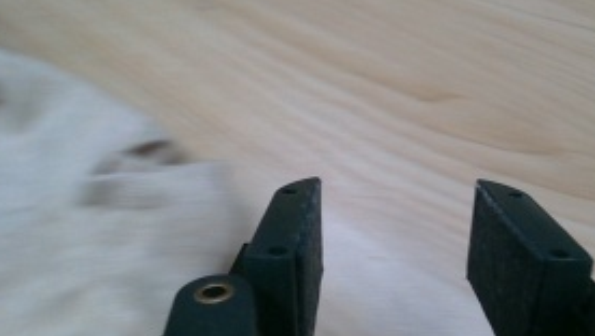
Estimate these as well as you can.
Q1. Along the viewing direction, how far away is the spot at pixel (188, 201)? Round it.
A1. approximately 7 in

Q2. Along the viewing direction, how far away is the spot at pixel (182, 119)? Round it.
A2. approximately 8 in

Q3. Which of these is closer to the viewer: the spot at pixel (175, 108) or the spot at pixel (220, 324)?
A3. the spot at pixel (220, 324)

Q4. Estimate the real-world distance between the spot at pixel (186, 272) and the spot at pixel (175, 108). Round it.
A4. approximately 3 in

